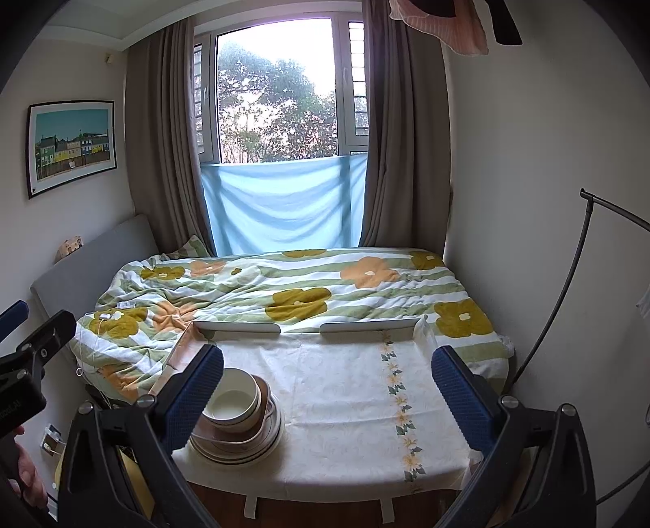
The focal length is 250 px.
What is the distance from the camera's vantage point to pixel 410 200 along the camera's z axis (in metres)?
1.615

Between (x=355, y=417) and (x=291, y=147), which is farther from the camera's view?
(x=291, y=147)

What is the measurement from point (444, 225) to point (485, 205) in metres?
0.553

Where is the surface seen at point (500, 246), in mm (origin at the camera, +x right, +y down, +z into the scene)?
(862, -140, 1007)

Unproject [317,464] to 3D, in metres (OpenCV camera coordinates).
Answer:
(-0.014, 0.326, 0.340)

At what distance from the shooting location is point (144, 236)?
1.491 metres

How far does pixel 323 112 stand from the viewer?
166.4 centimetres

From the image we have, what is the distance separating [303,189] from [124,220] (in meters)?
1.440

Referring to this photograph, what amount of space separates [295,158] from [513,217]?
1569 millimetres

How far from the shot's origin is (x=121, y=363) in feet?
2.349

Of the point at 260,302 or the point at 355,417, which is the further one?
the point at 260,302

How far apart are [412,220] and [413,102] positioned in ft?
2.949

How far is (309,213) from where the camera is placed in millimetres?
1759

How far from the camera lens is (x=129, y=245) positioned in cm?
130.6

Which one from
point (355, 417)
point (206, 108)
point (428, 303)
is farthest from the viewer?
point (206, 108)

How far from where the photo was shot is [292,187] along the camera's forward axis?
1690 mm

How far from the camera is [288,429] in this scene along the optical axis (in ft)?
1.332
